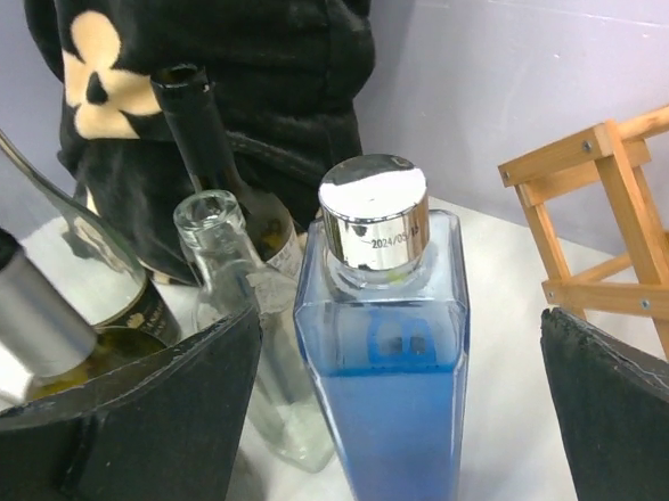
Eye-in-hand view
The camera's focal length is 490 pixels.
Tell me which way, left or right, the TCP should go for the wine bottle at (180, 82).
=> Left, as far as I can tell.
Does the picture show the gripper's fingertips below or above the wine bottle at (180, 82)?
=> The gripper's fingertips appear below the wine bottle at (180, 82) in the picture.
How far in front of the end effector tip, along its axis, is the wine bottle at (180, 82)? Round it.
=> I'd say 15 cm.
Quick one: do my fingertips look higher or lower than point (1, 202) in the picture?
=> The fingertips are lower in the picture.
